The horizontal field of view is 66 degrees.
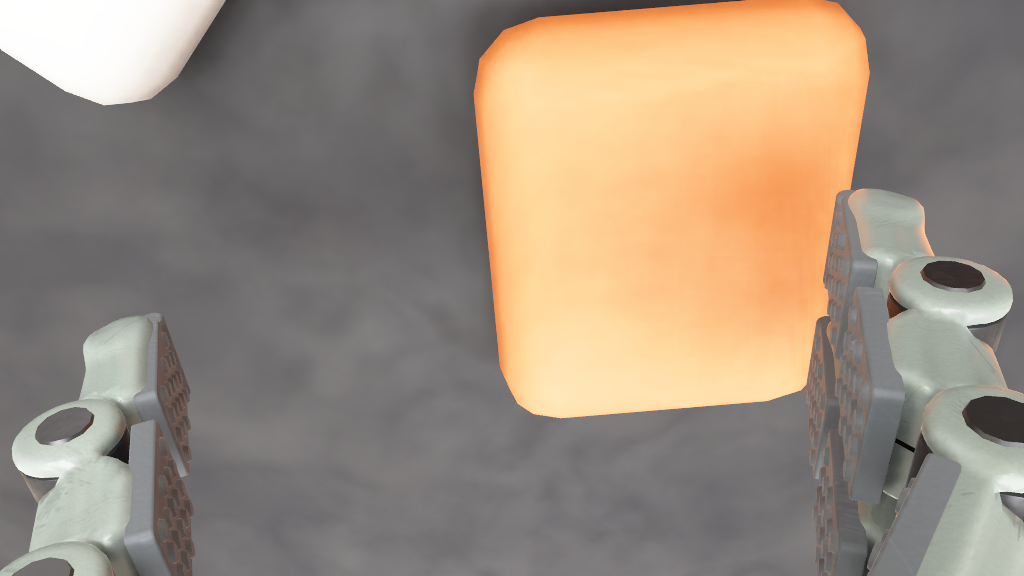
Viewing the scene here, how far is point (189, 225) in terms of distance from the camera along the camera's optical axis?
0.601 feet

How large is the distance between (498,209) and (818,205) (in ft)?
0.212

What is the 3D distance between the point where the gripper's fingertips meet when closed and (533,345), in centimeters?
2.9

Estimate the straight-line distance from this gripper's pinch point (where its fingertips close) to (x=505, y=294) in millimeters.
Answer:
26

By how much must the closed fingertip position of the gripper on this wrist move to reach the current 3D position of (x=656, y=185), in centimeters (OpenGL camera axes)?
(3.1, 2.7, -0.7)

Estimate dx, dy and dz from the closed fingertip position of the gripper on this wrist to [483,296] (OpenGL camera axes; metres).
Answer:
(-0.005, 0.005, -0.051)

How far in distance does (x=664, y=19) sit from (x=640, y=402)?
3.34 inches

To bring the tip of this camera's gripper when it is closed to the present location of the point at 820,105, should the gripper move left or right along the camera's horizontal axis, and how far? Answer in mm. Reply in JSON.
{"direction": "right", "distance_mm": 60}

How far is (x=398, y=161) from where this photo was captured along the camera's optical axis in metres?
0.177

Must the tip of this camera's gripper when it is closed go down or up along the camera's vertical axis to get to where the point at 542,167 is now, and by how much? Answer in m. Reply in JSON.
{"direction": "up", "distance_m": 0.030}

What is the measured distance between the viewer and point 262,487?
0.227 meters

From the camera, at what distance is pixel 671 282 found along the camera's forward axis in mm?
164

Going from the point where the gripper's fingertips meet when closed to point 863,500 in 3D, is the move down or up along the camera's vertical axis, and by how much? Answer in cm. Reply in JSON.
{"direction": "down", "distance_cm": 2.0}

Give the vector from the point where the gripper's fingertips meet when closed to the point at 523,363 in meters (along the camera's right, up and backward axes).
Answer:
(0.005, -0.010, -0.032)

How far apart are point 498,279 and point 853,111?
0.257 feet

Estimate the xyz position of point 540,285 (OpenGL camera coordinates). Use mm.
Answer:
(6, 1, -164)

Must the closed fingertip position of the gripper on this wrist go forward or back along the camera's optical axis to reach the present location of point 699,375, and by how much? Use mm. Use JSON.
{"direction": "forward", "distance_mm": 32}

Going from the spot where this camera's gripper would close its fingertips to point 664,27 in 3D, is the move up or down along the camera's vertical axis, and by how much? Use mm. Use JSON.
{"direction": "up", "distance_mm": 55}

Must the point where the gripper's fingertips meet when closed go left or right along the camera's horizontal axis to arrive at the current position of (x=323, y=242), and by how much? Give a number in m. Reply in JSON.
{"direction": "left", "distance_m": 0.043}

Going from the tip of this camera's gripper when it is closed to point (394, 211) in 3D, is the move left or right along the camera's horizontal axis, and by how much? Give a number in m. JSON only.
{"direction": "left", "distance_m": 0.025}
